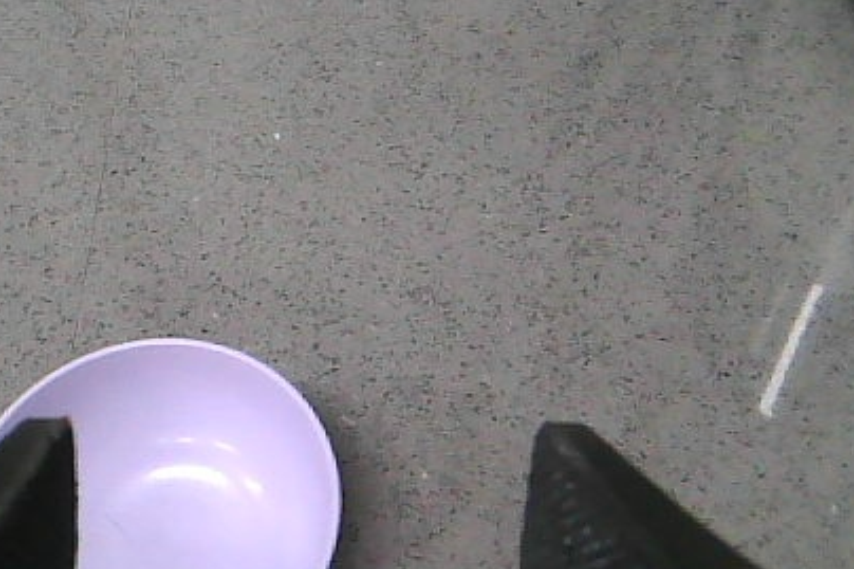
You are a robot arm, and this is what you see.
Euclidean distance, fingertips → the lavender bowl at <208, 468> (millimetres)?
306

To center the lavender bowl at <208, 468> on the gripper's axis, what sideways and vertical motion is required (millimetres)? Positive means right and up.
-38, -166

